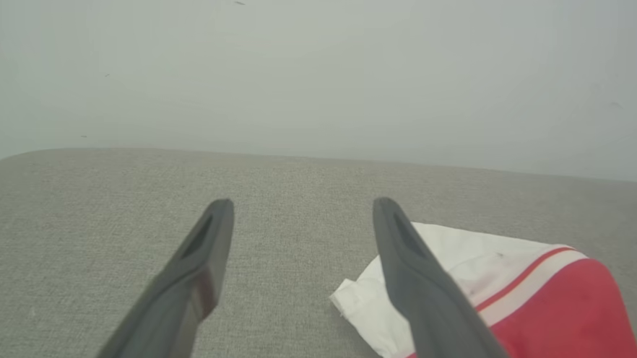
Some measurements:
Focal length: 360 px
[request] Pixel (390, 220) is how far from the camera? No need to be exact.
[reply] Roughly 4 in
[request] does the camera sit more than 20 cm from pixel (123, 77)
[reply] Yes
